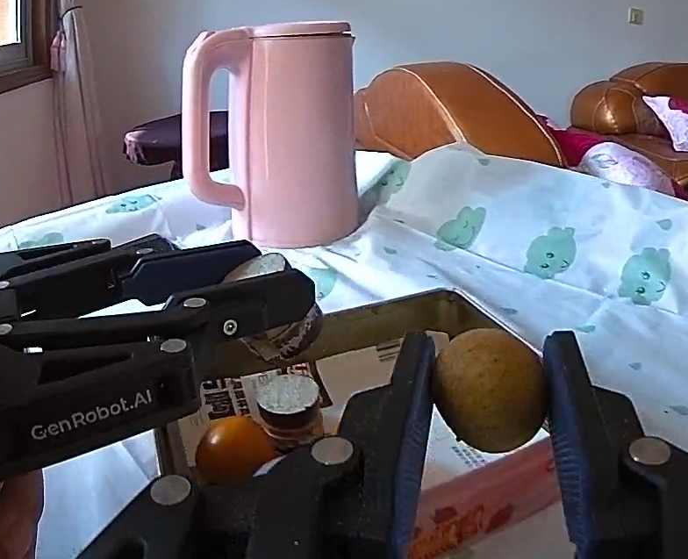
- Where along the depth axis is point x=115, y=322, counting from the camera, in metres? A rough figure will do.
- Roughly 0.14 metres from the viewpoint.
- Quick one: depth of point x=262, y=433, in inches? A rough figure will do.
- 10 inches, roughly.
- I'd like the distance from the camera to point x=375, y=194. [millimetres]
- Somewhere near 604 millimetres.
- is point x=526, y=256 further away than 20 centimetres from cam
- yes
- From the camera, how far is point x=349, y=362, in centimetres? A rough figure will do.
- Around 34 centimetres.
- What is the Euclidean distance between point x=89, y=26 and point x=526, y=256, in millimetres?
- Roughly 2415 millimetres in a straight line.
